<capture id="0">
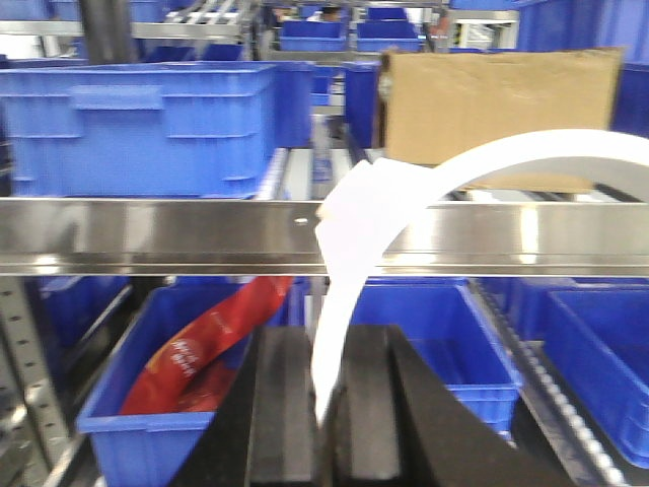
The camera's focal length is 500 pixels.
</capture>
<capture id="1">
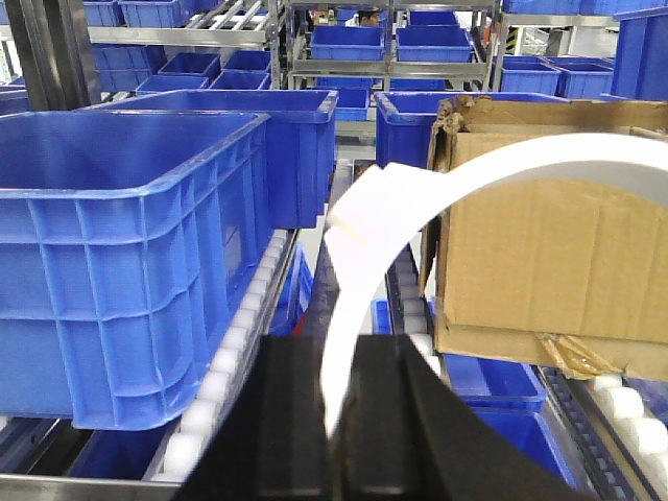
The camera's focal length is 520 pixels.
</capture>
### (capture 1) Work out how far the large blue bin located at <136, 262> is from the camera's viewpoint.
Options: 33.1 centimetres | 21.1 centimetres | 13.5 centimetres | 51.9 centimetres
33.1 centimetres

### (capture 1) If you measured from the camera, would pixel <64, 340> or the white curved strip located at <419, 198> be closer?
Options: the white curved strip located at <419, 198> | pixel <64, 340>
the white curved strip located at <419, 198>

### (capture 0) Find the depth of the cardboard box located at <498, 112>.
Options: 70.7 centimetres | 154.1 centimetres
70.7 centimetres

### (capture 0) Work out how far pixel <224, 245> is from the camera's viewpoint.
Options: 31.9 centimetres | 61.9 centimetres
61.9 centimetres

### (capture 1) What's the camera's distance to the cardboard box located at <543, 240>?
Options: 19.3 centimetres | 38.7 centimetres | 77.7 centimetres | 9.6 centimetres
38.7 centimetres

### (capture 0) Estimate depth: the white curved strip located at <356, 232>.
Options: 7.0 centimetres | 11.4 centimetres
11.4 centimetres

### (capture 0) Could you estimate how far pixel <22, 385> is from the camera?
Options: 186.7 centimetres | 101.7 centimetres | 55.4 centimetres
101.7 centimetres

